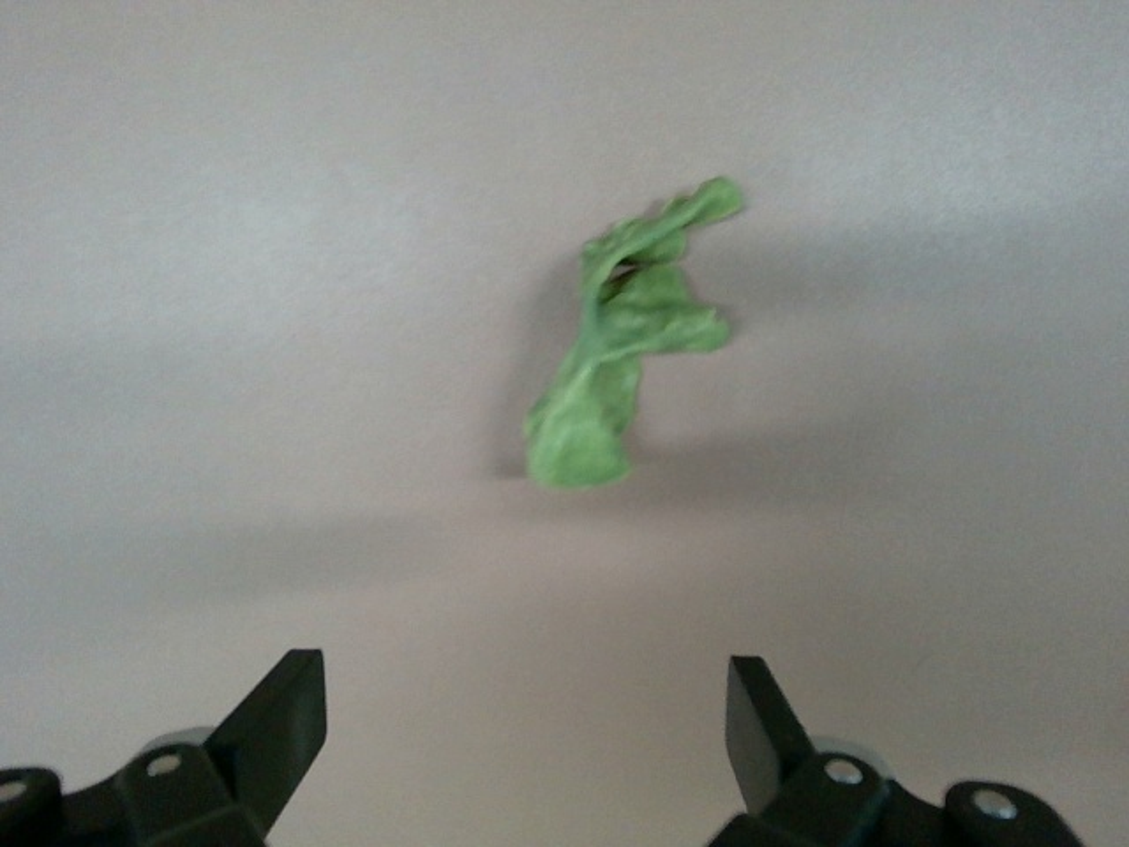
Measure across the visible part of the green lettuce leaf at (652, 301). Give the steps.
True size ≈ 12.2 cm
Edge pixels: (590, 485), (688, 196)
Size in the image = √((688 - 590)² + (485 - 196)²) = 305 px
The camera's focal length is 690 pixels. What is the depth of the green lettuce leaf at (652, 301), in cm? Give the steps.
Depth = focal length × true size / size in the image = 690 × 12.2 / 305 = 27.6 cm
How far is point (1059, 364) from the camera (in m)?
0.305
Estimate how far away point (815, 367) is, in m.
0.303
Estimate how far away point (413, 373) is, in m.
0.299
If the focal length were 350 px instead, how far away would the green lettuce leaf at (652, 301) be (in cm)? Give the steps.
Depth = focal length × true size / size in the image = 350 × 12.2 / 305 = 14.0 cm
